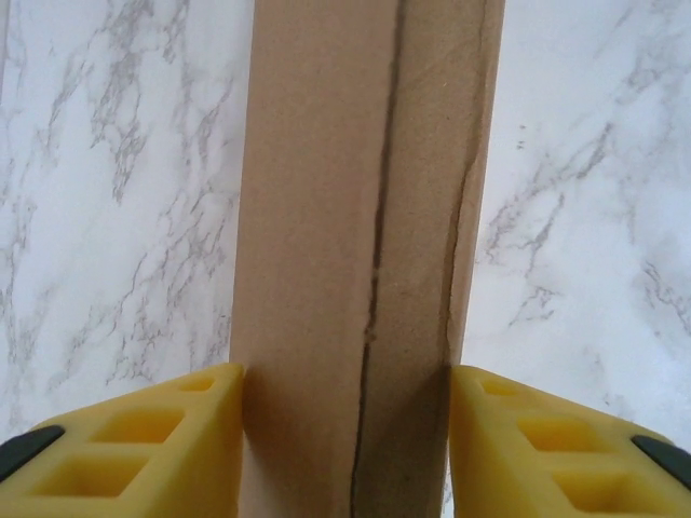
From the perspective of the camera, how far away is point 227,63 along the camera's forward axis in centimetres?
29.3

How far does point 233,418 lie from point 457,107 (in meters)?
0.075

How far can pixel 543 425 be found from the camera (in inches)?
2.77

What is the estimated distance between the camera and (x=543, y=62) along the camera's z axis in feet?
0.714

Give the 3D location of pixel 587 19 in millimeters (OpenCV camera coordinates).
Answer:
(122, -119, 209)

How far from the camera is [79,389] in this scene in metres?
0.371

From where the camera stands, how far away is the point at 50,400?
38.8 cm

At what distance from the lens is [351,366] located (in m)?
0.077

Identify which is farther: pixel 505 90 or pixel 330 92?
pixel 505 90

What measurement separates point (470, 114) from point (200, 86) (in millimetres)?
273

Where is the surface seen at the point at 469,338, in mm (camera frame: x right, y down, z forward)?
(71, 46, 239)

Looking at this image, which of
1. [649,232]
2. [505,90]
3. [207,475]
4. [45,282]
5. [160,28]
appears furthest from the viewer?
[45,282]

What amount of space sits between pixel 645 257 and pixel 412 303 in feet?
0.603

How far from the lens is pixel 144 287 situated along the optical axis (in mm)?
334

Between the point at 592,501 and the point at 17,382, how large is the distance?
50.0 centimetres

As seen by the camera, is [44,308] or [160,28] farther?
[44,308]

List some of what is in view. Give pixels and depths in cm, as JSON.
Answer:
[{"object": "box", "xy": [324, 216], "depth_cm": 7.9}]

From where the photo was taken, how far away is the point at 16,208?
39.2cm
